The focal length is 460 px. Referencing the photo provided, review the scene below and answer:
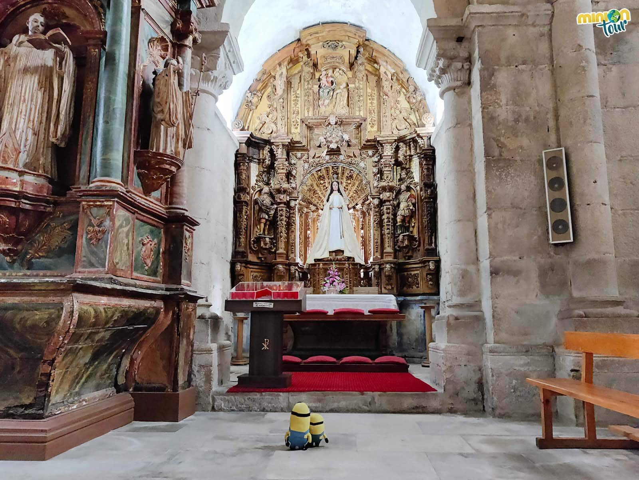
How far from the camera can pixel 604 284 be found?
4.48 m

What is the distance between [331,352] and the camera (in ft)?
24.4

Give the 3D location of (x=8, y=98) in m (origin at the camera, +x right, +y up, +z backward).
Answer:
(-2.44, 1.11, -3.64)

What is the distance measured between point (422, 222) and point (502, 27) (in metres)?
4.20

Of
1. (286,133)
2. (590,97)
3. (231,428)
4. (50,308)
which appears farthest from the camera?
(286,133)

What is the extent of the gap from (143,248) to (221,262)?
3.50 meters

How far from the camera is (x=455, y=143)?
545 cm

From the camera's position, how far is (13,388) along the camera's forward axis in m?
3.14

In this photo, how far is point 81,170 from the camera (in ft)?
12.3

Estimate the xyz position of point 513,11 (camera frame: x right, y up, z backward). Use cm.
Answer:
(216, 253, -514)

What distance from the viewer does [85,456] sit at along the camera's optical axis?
3080 millimetres

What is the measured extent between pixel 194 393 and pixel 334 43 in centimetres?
808

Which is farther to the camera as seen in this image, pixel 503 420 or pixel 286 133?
pixel 286 133

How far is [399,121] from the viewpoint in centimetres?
965

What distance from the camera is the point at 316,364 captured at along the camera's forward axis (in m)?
6.46

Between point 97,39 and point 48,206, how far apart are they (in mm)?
1496

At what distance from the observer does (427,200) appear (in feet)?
28.8

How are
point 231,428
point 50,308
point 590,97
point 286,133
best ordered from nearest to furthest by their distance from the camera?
point 50,308, point 231,428, point 590,97, point 286,133

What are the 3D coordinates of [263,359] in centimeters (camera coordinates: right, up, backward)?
(-62, -132, -514)

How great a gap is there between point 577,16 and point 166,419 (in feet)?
19.2

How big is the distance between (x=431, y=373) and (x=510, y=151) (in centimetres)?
270

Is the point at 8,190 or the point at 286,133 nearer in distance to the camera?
the point at 8,190

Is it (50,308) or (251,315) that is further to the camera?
(251,315)
